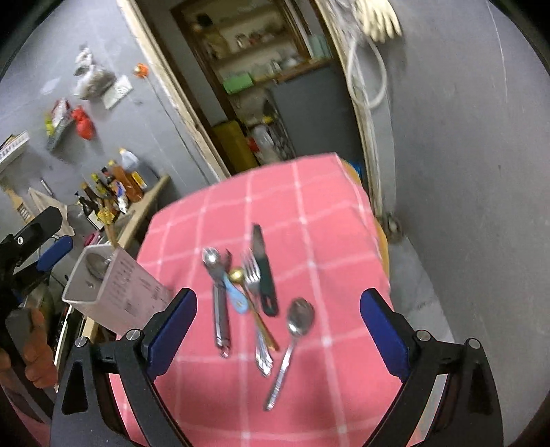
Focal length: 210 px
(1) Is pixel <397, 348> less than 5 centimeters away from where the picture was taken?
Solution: No.
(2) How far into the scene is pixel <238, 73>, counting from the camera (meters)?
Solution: 1.514
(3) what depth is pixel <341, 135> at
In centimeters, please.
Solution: 117.1
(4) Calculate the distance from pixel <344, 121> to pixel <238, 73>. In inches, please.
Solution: 45.6
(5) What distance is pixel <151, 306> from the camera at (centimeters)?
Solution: 27.6
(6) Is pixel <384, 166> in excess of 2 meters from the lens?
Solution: No.
